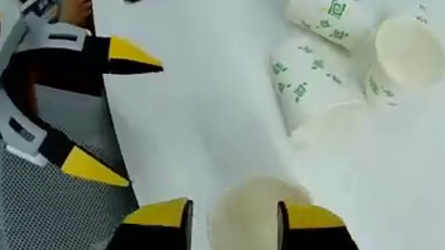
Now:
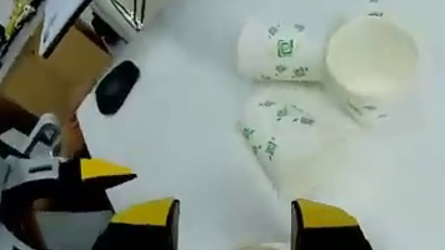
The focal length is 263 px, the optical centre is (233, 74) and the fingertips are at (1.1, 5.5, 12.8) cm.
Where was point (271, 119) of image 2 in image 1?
[307, 65]
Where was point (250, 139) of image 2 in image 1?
[279, 75]
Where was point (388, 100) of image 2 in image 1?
[407, 93]
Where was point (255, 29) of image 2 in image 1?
out of view
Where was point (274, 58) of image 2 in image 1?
[323, 12]
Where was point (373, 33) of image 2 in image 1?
[417, 34]
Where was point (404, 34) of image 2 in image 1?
[440, 47]
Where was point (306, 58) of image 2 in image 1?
[352, 25]
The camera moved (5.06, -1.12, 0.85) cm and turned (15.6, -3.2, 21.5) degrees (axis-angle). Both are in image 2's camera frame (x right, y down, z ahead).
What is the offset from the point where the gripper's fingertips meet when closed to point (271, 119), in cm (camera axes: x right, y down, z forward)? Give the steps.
Match in image 1: (307, 65)
Lens distortion: small
Without the rotation = (307, 65) rotated by (-15.6, 3.2, -21.5) degrees = (329, 106)
Parallax in x = 329 − 271 = 58 px
Pixels from centre = 329 − 233 = 96 px
Depth = (focal length × move right − pixels from centre × move ahead) / parallax = (263 × 5.06 − 96 × 0.85) / 58 = (1330.78 − 81.6) / 58 = 1249.18 / 58 = 21.5 cm
Right of the camera = (x − centre x) × depth / focal length = (271 − 233) × 21.5 / 263 = 3.1 cm
Down from the camera = (y − centre y) × depth / focal length = (119 − 74) × 21.5 / 263 = 3.7 cm
Offset = (right, down, depth) − fingertips = (3.1, 3.7, 21.5) − (1.1, 5.5, 12.8) = (2.0, -1.8, 8.7) cm
If I closed now, would that point be between the fingertips? no
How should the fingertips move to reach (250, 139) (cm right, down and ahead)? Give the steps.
Match in image 1: (279, 75)
Lens distortion: small
Without the rotation = (279, 75) rotated by (-15.6, 3.2, -21.5) degrees = (306, 126)
Parallax in x = 306 − 250 = 56 px
Pixels from centre = 306 − 233 = 73 px
Depth = (focal length × move right − pixels from centre × move ahead) / parallax = (263 × 5.06 − 73 × 0.85) / 56 = (1330.78 − 62.05) / 56 = 1268.73 / 56 = 22.7 cm
Right of the camera = (x − centre x) × depth / focal length = (250 − 233) × 22.7 / 263 = 1.5 cm
Down from the camera = (y − centre y) × depth / focal length = (139 − 74) × 22.7 / 263 = 5.6 cm
Offset = (right, down, depth) − fingertips = (1.5, 5.6, 22.7) − (1.1, 5.5, 12.8) = (0.4, 0.1, 9.9) cm
If I closed now, would that point be between the fingertips? no
